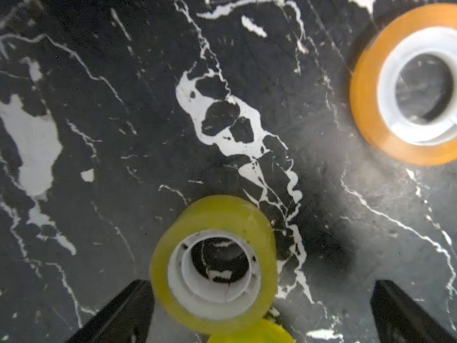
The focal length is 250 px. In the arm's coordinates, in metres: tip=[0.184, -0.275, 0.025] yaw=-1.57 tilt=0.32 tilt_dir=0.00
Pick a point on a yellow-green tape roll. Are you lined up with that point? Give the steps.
Yellow-green tape roll: at (215, 307)
Where the gripper would land: (264, 291)
Error right in the image ~ -0.021 m
Error up in the image ~ -0.011 m
Image right, in the arm's axes = (cos(yaw), sin(yaw)) = (cos(-1.57), sin(-1.57)) = (0.001, -1.000)
Image up, in the arm's axes = (-sin(yaw), cos(yaw)) = (1.000, 0.001)
Move = error right * image right + error up * image up = -0.021 * (0.001, -1.000) + (-0.011) * (1.000, 0.001) = (-0.011, 0.021) m
New position = tip + move = (0.184, -0.275) + (-0.011, 0.021) = (0.173, -0.254) m
Distance to move = sqrt((-0.011)**2 + 0.021**2) = 0.024 m
Lined up (within 0.02 m)? 0.024 >= 0.02, so no
